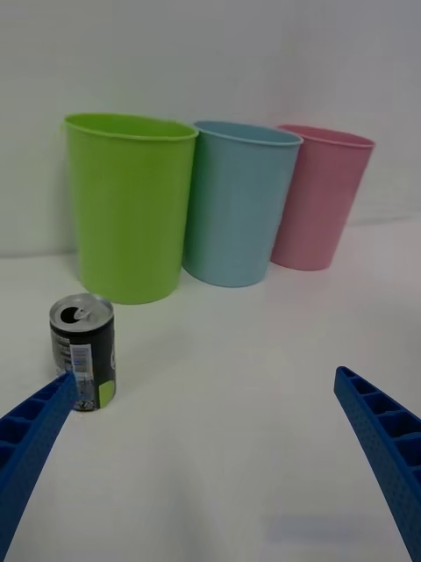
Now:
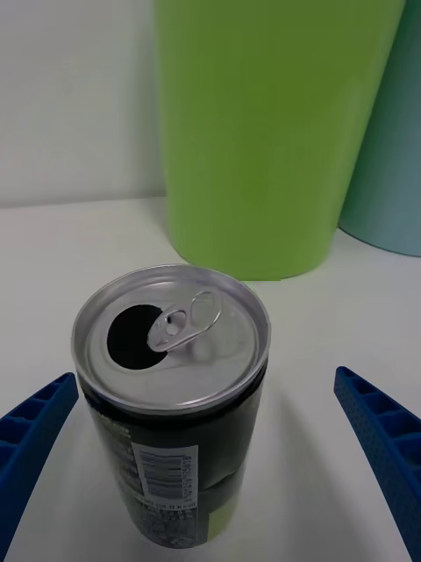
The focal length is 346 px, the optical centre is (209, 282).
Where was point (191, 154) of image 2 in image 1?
[91, 237]
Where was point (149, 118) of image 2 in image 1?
[65, 205]
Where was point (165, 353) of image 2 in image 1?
[79, 319]
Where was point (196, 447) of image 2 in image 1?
[89, 345]
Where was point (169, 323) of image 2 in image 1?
[81, 311]
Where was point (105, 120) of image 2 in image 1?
[36, 207]
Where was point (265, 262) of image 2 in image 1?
[137, 293]
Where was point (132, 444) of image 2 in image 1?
[70, 345]
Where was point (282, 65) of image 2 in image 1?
[132, 202]
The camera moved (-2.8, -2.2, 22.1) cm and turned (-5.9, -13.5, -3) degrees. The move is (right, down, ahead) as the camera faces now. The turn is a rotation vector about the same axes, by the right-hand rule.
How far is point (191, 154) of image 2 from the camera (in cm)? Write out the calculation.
Same point in image 1: (91, 237)
Lens distortion: small
Corrected for the turn = (91, 237) rotated by (5.9, 13.5, 3) degrees = (179, 199)
Disparity in y = 199 - 154 = 45 px
Pixels from centre = 199 - 282 = -83 px
Depth = (focal length * move down - pixels from centre * move ahead) / disparity = (346 * (-2.2) - (-83) * 22.1) / 45 = (-761.2 - (-1834.3)) / 45 = 1073.1 / 45 = 23.8 cm
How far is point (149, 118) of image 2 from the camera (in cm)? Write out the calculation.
Same point in image 1: (65, 205)
Lens distortion: small
Corrected for the turn = (65, 205) rotated by (5.9, 13.5, 3) degrees = (156, 168)
Disparity in y = 168 - 118 = 50 px
Pixels from centre = 168 - 282 = -114 px
Depth = (focal length * move down - pixels from centre * move ahead) / disparity = (346 * (-2.2) - (-114) * 22.1) / 50 = (-761.2 - (-2519.4)) / 50 = 1758.2 / 50 = 35.2 cm
